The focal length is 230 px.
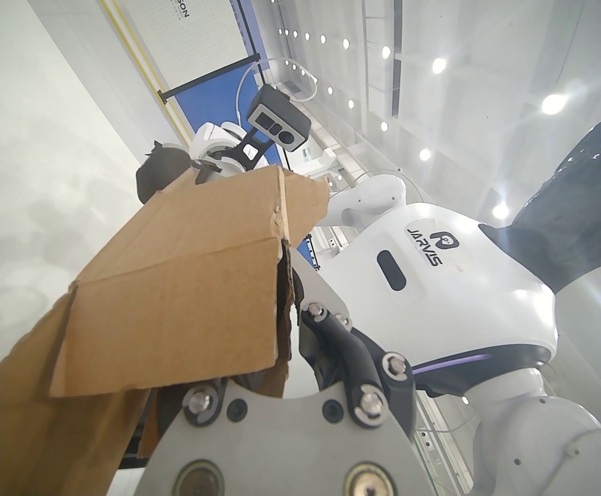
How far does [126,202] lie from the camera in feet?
1.610

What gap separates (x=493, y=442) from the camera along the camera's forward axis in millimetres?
230

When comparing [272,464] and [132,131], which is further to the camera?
[132,131]

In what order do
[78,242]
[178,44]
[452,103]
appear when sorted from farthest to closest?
[452,103] > [178,44] > [78,242]

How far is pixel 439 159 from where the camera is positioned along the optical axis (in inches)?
174.03

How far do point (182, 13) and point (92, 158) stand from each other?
2619 millimetres

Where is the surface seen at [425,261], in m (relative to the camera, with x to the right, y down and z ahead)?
(0.178, 0.012, 0.285)

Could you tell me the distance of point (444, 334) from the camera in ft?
0.839

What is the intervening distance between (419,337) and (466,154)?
5207 millimetres

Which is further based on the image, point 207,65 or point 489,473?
point 207,65

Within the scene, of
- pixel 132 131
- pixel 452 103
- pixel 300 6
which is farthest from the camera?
pixel 300 6

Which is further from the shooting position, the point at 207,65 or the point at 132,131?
the point at 207,65

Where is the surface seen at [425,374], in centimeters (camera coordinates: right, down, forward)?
(18.2, 16.1, 28.6)

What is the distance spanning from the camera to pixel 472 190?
4104 mm

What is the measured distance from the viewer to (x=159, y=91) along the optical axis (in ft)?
7.647

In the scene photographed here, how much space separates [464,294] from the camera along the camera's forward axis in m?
0.253

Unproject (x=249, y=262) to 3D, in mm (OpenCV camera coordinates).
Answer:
(-12, 3, 71)

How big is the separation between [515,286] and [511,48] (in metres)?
4.479

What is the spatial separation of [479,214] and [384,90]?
10.791 feet

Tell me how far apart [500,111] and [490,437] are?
481.4 cm

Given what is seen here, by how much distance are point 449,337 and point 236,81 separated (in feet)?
9.890

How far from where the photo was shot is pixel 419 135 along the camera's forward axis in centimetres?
459.0

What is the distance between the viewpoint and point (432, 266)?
278 mm
